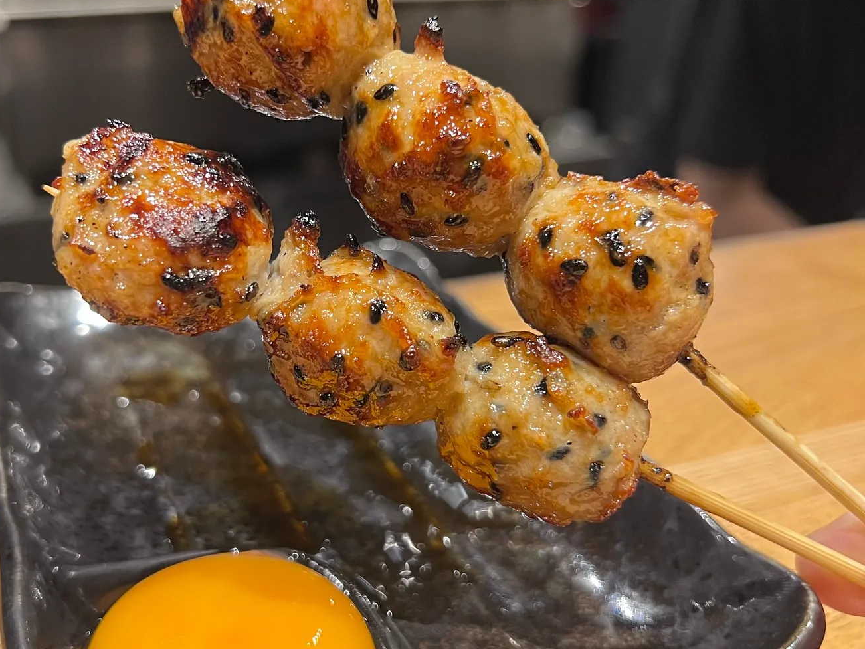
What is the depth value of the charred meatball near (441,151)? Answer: 189 mm.
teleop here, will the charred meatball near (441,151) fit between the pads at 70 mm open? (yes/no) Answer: Yes.
